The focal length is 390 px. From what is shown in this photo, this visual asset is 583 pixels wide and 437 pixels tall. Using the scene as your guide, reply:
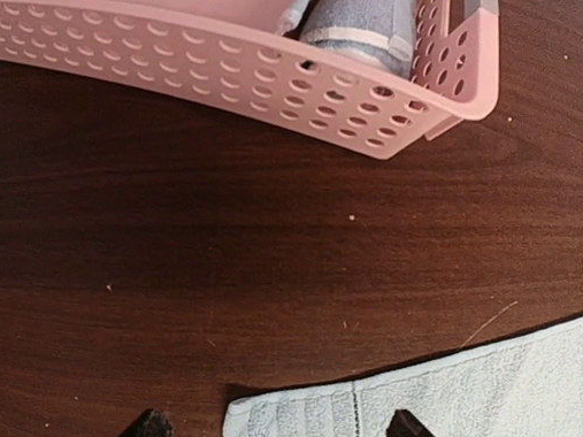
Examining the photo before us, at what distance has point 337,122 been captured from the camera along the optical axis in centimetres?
17.6

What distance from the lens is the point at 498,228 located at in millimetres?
220

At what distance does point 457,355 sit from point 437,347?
1.4 cm

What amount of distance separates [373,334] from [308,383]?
0.042 m

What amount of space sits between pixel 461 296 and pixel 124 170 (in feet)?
0.652

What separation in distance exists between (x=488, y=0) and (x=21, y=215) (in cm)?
25.8

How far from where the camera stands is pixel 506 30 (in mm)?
257

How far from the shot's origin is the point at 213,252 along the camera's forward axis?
18.8 centimetres

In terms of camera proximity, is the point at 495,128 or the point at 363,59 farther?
the point at 495,128

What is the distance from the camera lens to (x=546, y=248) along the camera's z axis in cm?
22.5

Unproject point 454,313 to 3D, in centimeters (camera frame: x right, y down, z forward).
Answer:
(9.4, 5.4, 20.5)

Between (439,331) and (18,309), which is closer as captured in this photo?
(18,309)

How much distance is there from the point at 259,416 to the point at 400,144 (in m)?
0.152

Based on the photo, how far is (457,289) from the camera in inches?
8.16

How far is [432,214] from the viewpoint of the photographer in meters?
0.212

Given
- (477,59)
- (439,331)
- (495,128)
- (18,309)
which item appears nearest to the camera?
(477,59)

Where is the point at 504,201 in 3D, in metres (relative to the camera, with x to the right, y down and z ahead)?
(0.137, -0.012, 0.224)

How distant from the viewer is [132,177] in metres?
0.187

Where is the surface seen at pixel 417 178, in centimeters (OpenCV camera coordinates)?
(7.3, -2.3, 21.5)

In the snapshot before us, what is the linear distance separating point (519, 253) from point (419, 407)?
0.379 ft

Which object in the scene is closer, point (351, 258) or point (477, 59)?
point (477, 59)

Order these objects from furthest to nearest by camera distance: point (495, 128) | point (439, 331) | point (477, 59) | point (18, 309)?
point (495, 128) > point (439, 331) > point (18, 309) > point (477, 59)

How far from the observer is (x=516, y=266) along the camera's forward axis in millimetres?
218
